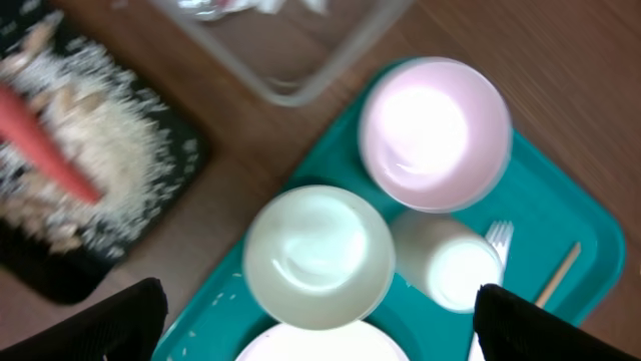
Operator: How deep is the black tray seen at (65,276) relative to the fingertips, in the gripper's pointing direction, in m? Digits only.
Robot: 0.148
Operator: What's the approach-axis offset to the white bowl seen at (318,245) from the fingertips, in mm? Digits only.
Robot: 171
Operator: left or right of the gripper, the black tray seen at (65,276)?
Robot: left
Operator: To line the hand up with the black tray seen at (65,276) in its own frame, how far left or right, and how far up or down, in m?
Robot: left by 0.227; down by 0.129
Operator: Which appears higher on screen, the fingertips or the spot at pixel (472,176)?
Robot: the spot at pixel (472,176)
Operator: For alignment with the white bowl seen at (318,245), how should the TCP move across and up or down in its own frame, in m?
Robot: left by 0.002; down by 0.111
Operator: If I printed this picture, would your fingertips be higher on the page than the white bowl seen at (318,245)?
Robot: no
